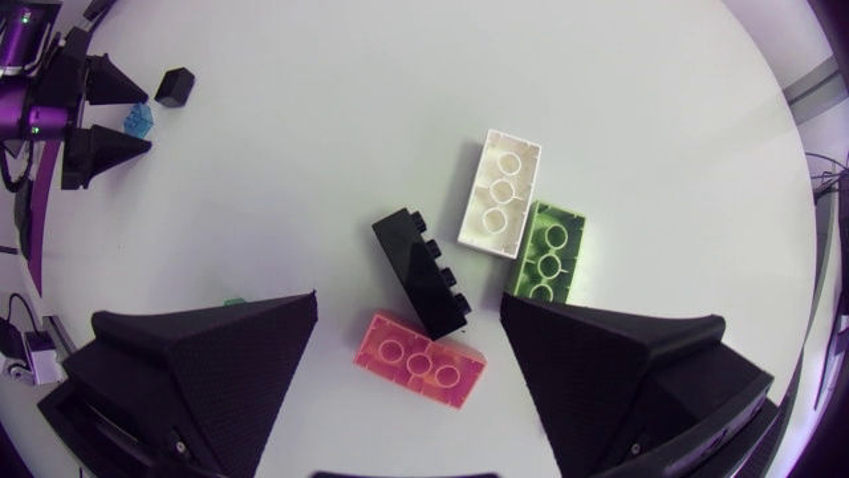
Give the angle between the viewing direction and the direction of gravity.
around 5 deg
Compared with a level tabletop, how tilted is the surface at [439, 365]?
around 6 deg
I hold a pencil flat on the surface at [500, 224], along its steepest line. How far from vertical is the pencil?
around 85 deg
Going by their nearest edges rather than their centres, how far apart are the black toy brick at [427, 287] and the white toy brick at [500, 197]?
around 11 millimeters
